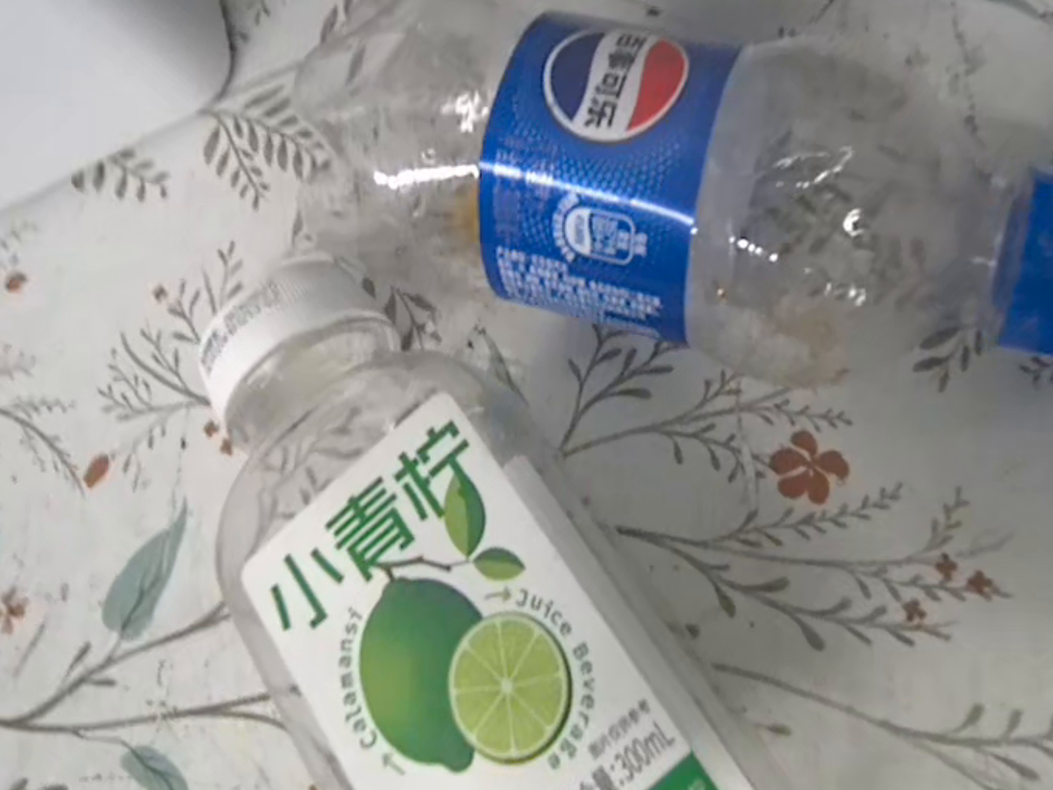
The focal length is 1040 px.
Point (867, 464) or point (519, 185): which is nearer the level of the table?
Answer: Point (867, 464)
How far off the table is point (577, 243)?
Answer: 4.9 cm
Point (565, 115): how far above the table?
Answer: 5.8 cm
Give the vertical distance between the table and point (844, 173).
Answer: 5.1 cm
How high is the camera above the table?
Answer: 21.8 cm
